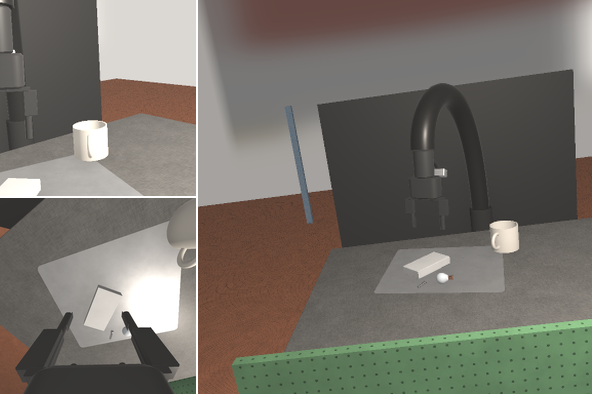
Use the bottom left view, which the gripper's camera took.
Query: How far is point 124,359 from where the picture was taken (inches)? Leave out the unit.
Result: 15.0
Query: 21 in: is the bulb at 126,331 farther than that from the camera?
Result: No.
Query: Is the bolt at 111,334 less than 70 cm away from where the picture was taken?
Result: Yes.
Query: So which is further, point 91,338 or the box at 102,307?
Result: point 91,338
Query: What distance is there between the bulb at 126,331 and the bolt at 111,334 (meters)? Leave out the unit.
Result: 0.054
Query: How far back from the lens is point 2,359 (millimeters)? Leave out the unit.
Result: 1439
